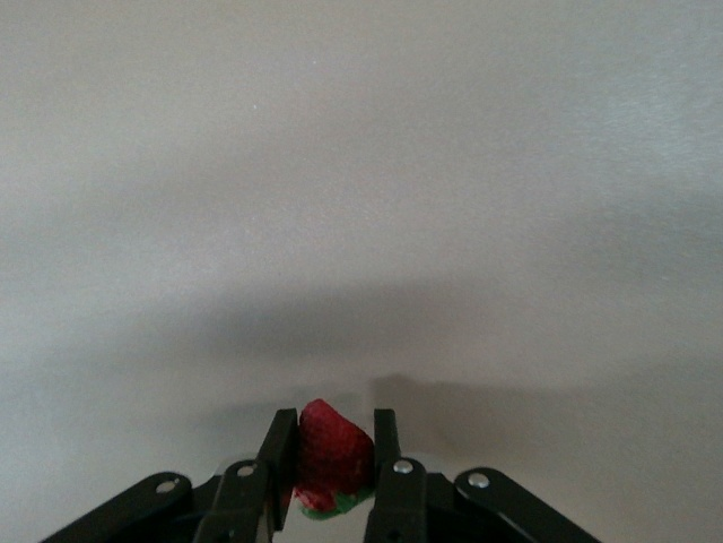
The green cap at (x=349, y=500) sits 5.6 inches from the camera.
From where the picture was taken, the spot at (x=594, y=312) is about 6.6 inches away.
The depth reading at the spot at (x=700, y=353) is 6.3 inches.
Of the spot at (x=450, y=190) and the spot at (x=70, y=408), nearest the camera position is the spot at (x=450, y=190).
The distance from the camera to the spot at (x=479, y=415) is 7.2 inches.
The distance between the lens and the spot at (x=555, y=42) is 6.4 inches.
